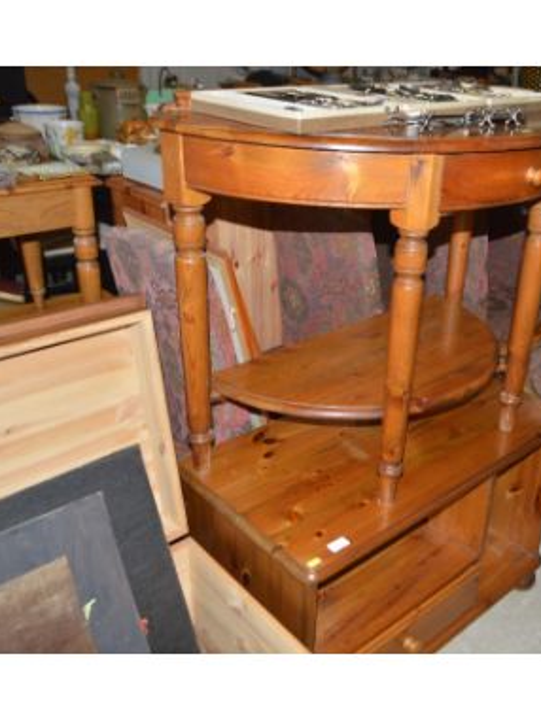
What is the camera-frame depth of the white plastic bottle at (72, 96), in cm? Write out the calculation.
Edges: (70, 66), (75, 119)
True size across the line of sight: about 18.4 cm
Size in the image = sqrt((75 - 70)^2 + (119 - 66)^2) = 53 px
Focal length: about 690 px
Depth = focal length * true size / size in the image = 690 * 18.4 / 53 = 239.5 cm
